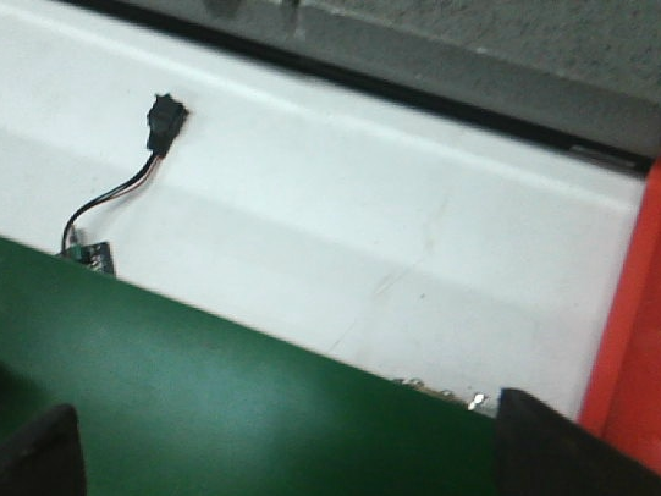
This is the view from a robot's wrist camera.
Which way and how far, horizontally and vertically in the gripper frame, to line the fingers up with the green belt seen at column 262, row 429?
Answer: left: 1.4 centimeters; down: 10.3 centimeters
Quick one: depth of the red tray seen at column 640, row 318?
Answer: 35.1 centimeters
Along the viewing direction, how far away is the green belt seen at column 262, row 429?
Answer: 29.8 centimeters
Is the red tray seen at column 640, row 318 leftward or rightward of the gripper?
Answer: right
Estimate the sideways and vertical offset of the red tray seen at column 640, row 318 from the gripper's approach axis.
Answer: right: 20.3 centimeters; down: 7.4 centimeters
